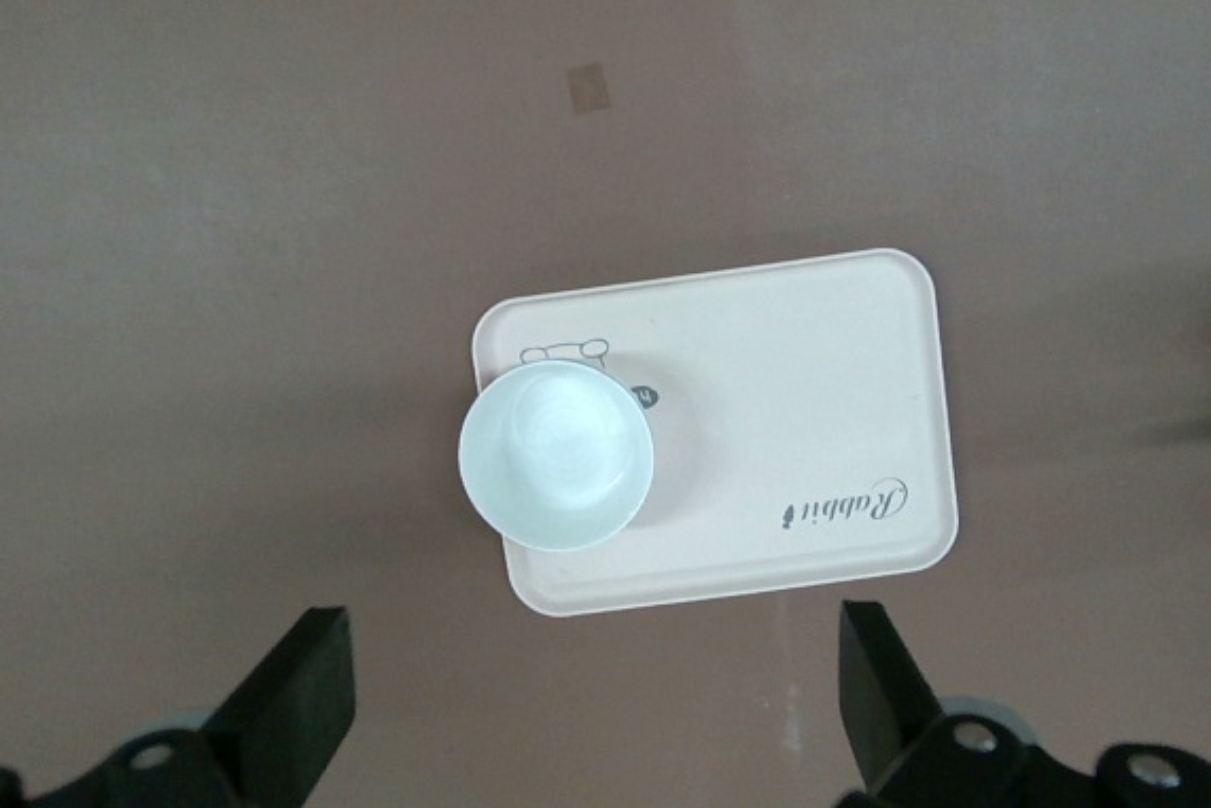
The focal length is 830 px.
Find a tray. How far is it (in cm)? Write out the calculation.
Position in the image: (787, 384)
Opposite edges: (697, 276), (740, 593)
Size in the image = √((740 − 697)² + (593 − 276)²) = 320 px
Actual size ≈ 21.9 cm
Depth = focal length × actual size / size in the image = 830 × 21.9 / 320 = 56.8 cm
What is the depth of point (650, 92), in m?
0.53
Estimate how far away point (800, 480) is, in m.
0.55
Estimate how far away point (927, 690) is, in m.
0.12
